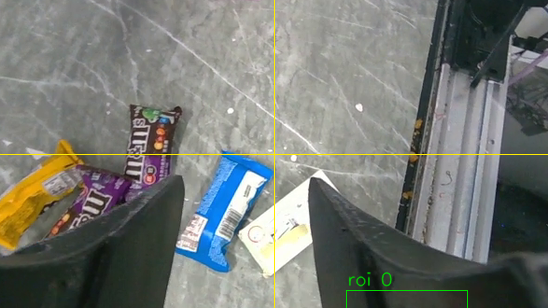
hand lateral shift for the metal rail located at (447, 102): 236 mm right
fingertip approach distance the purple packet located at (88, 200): 108 mm
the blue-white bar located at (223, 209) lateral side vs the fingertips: left
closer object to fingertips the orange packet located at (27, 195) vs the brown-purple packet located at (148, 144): the brown-purple packet
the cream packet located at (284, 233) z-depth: 370 mm
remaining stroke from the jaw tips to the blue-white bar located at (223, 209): 109 mm
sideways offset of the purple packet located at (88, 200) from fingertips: 176 mm left
